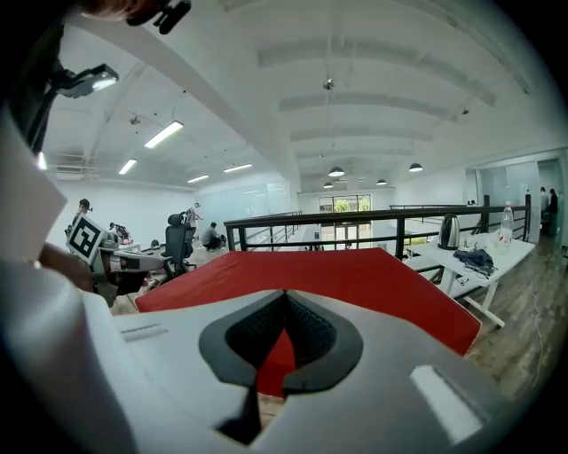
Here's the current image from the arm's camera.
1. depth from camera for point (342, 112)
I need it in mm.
2874 millimetres from the camera.
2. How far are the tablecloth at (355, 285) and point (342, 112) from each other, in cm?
They're about 434.9 centimetres apart.
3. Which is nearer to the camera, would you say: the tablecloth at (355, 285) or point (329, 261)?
The tablecloth at (355, 285) is nearer.
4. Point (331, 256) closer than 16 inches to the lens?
No.
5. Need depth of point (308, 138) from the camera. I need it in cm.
418.9 centimetres.
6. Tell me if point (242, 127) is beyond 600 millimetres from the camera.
Yes.
